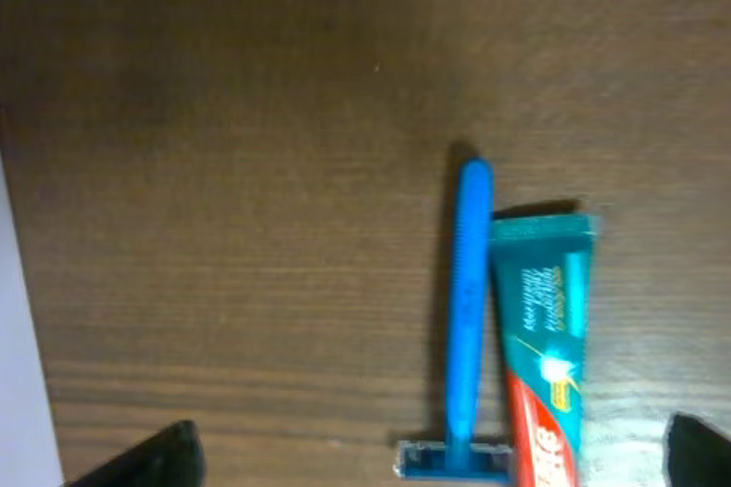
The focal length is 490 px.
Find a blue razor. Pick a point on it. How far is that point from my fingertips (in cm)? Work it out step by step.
Where the fingertips would meet: pixel (415, 448), depth ≈ 9.5 cm
Blue razor: pixel (453, 460), depth ≈ 17.5 cm
Ahead = object depth - fingertip depth = 17.5 - 9.5 = 8.0 cm
Right of the fingertips ≈ 1.3 cm
Down from the fingertips ≈ 3.4 cm
Straight-line distance = √(ahead² + right² + down²) = √(8.0² + 1.3² + 3.4²) = 8.8 cm
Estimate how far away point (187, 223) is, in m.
0.171
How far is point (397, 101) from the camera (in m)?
0.160
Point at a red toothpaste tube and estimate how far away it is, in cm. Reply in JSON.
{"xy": [543, 245], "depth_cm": 15.9}
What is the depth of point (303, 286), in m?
0.174
